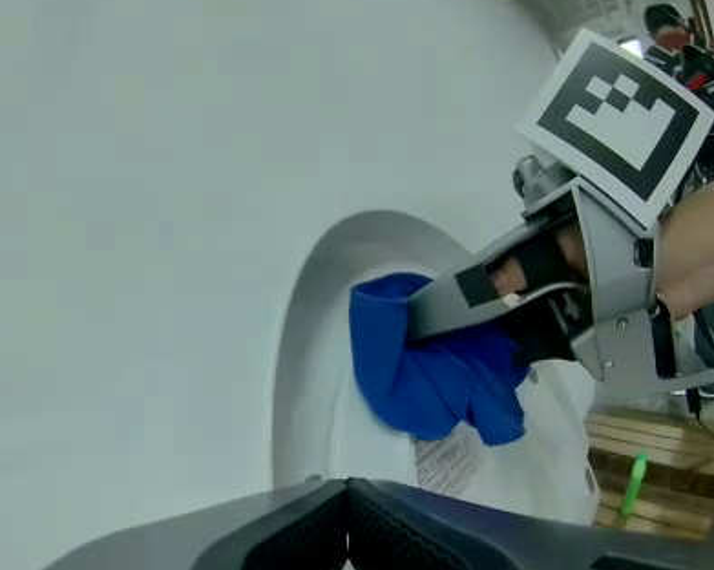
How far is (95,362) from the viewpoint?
0.152 m

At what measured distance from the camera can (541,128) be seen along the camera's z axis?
0.332ft

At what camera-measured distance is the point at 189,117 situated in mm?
235

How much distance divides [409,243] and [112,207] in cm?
27.6

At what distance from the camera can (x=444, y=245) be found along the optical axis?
0.294 m

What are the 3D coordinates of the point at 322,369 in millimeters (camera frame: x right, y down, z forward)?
(-25, 61, 192)

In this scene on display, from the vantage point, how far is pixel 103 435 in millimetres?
138

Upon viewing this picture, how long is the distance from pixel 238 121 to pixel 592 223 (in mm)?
309

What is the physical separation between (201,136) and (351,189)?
171 millimetres

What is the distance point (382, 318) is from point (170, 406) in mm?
178

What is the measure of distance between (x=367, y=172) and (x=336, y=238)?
6.99 inches

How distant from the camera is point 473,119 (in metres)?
0.539

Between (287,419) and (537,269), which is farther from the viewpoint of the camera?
(287,419)

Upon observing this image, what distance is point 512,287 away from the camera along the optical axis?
0.124m

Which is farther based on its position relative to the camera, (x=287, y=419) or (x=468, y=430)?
(x=468, y=430)

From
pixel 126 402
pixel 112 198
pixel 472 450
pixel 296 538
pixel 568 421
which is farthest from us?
pixel 568 421

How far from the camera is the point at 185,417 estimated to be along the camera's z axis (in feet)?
0.594

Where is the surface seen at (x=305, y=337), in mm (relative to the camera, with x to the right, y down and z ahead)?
(-37, 37, 192)

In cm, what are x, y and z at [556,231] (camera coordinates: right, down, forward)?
(8.8, -2.7, 11.1)

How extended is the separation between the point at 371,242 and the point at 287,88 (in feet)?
0.736

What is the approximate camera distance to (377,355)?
163 mm

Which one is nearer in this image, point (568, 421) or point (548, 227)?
point (548, 227)

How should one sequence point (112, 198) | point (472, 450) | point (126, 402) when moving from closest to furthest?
1. point (126, 402)
2. point (112, 198)
3. point (472, 450)
